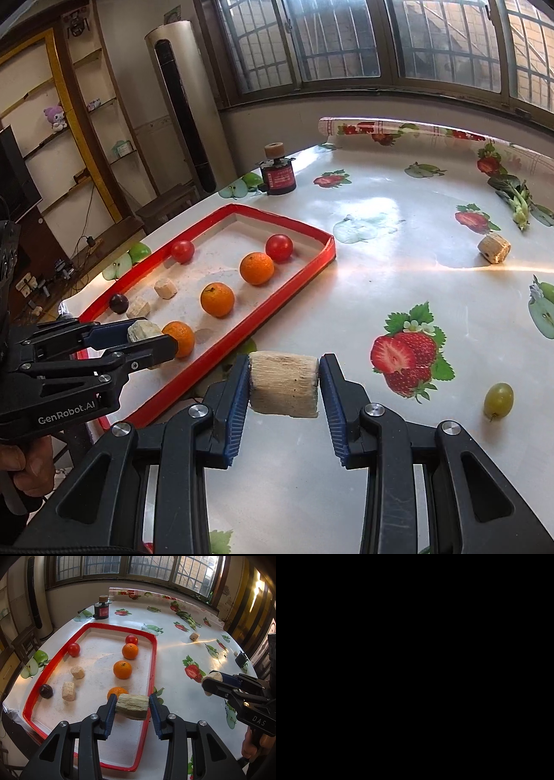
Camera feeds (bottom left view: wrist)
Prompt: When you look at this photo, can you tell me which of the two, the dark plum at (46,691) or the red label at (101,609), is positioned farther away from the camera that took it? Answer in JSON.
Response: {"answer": "red label"}

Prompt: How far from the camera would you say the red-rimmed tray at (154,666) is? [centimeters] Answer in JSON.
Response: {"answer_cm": 20.3}

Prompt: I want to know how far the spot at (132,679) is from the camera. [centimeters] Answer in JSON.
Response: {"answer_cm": 21.0}

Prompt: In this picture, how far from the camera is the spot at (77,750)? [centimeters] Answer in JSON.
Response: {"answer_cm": 10.9}

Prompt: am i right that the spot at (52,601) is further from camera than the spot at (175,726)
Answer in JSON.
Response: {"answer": true}

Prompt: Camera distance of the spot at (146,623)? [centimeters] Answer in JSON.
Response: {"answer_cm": 38.1}

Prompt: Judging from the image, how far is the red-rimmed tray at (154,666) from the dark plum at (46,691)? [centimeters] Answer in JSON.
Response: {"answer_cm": 21.1}

